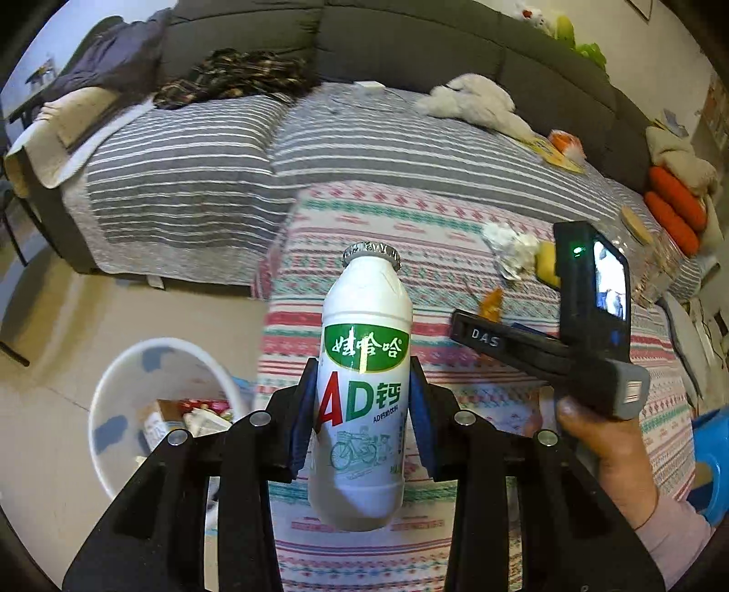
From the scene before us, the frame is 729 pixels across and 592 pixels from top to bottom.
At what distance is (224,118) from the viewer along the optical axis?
37.0 centimetres

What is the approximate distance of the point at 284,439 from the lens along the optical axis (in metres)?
0.073

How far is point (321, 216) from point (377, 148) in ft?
0.497

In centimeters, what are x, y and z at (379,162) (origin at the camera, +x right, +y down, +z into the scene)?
(2.2, -19.7, 37.7)

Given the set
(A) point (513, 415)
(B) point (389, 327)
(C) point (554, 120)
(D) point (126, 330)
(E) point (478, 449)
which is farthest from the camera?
(C) point (554, 120)

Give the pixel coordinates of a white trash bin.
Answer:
[114, 387]

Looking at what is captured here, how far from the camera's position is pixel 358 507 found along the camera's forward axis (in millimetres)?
83

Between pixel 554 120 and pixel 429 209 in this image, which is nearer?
pixel 429 209

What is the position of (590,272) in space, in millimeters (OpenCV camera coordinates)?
(126, -14, 119)

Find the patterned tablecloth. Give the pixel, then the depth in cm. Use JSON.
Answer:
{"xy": [410, 219], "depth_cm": 34.5}

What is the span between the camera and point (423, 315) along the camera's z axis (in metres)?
0.267

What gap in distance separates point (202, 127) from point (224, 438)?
0.485m

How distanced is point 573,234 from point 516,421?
17.3cm

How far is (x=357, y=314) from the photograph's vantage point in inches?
4.13

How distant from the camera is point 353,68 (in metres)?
0.607

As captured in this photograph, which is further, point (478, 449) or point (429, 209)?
point (429, 209)

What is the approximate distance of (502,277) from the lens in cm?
32.0

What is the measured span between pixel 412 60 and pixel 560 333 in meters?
0.842

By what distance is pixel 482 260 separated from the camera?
13.01 inches
